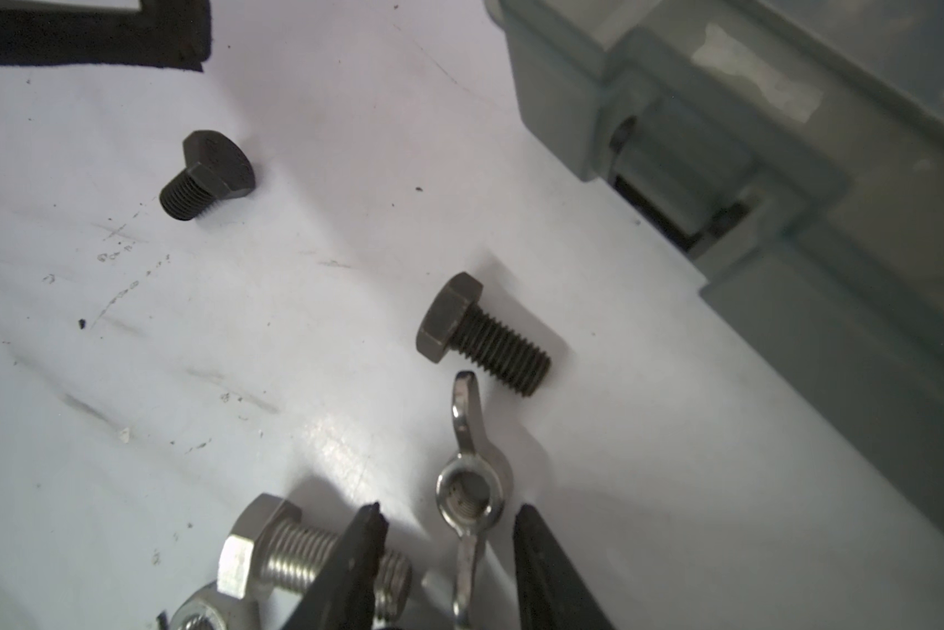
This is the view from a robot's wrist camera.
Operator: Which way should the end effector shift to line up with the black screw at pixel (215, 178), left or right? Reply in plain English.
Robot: Left, no doubt.
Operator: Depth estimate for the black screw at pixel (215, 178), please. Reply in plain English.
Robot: It's 129 mm away.
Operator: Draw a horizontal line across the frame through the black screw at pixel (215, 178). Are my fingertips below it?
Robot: Yes.
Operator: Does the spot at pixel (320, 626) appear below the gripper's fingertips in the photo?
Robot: Yes.
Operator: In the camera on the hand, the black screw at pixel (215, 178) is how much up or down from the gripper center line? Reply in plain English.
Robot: A correction of 68 mm up.
